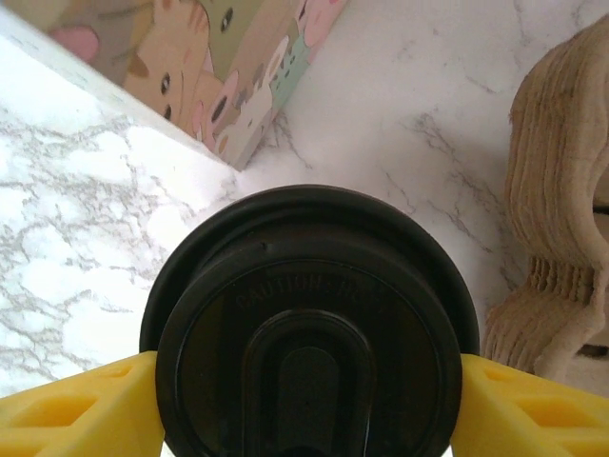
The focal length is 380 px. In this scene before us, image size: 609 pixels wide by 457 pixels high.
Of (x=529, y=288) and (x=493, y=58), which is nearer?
(x=529, y=288)

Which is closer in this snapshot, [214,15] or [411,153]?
[214,15]

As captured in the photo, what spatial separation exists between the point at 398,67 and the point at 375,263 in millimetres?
163

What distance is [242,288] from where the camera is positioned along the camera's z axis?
0.079 m

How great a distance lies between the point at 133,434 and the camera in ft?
0.244

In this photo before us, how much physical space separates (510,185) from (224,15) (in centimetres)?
13.7

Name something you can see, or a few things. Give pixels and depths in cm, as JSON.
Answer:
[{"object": "brown pulp cup carrier", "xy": [561, 190], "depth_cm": 13.1}, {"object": "takeout coffee", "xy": [309, 325], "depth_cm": 7.9}]

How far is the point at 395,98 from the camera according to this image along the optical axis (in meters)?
0.205

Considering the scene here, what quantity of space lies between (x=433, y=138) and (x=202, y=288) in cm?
17.0

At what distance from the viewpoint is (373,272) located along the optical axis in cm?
7.8

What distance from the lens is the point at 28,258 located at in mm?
204

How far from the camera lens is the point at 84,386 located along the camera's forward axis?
0.242 ft

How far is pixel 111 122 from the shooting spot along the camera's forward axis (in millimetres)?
201

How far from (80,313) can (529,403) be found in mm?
216

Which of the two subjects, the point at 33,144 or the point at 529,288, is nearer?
the point at 529,288

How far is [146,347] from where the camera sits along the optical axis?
0.095 metres

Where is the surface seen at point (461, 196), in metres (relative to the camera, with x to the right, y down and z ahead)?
(0.088, -0.019, 0.209)

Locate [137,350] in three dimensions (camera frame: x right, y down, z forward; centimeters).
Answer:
(-9.3, 6.7, 20.9)
